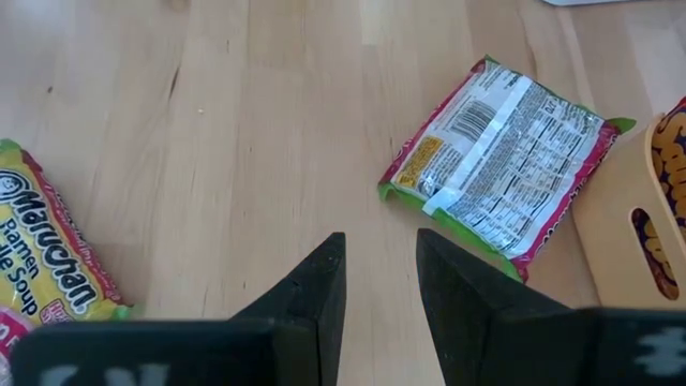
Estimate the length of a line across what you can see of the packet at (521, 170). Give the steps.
Physical size ≈ 10.4 cm
Edges: (435, 110), (570, 204)
Apparent size = √((570 - 435)² + (204 - 110)²) = 165 px
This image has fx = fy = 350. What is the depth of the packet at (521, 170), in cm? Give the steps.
Distance = focal length × physical size / apparent size = 350 × 10.4 / 165 = 22.1 cm
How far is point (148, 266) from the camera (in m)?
0.22
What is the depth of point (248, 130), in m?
0.25
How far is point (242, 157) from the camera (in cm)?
24.7
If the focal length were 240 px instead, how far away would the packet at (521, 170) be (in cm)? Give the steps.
Distance = focal length × physical size / apparent size = 240 × 10.4 / 165 = 15.1 cm
